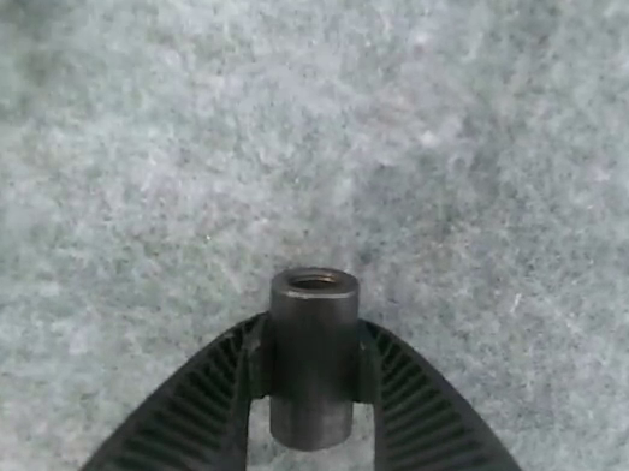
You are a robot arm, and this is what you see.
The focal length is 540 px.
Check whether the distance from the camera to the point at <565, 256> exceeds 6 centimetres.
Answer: Yes.
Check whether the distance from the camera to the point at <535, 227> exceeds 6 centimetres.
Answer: Yes.
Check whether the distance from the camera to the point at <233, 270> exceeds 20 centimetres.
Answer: No.
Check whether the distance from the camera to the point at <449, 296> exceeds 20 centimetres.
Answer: No.
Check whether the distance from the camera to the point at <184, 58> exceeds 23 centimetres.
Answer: No.
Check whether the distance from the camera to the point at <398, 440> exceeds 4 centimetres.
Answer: Yes.
